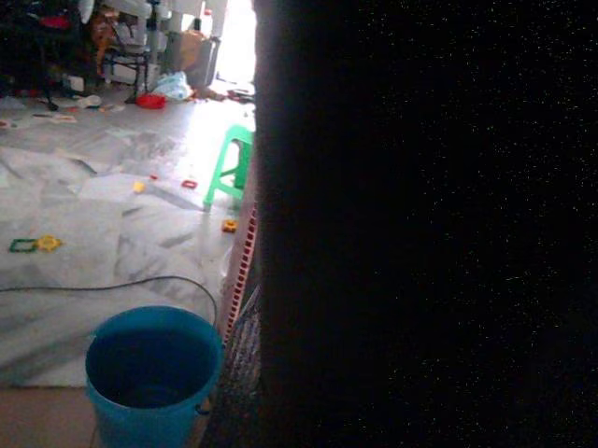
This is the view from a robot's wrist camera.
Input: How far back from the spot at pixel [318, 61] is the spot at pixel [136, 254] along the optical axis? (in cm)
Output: Approximately 124.6 centimeters.
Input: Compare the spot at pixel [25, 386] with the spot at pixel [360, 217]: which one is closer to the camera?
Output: The spot at pixel [360, 217] sits closer.
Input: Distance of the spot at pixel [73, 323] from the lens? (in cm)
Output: I'd estimate 100.2 centimeters.
